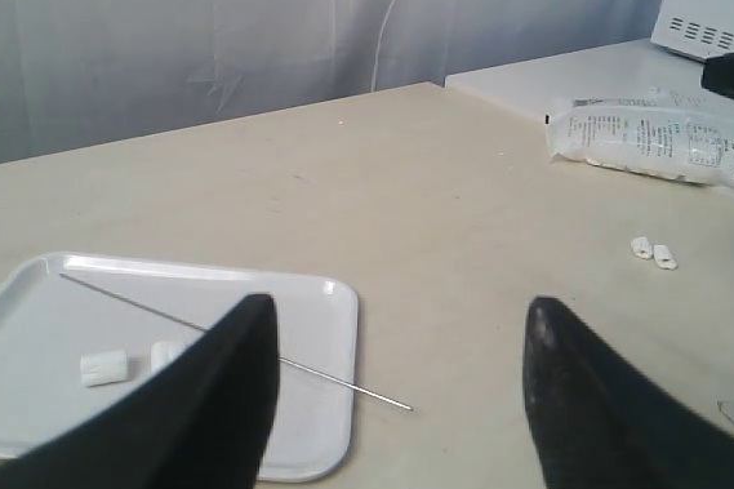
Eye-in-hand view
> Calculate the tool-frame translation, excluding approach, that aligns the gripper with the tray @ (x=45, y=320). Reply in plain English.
It's 24.9 cm left and 18.5 cm down in the gripper's frame.
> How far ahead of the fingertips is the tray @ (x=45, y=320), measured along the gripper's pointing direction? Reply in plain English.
Estimated 28.3 cm.
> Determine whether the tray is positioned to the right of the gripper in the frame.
no
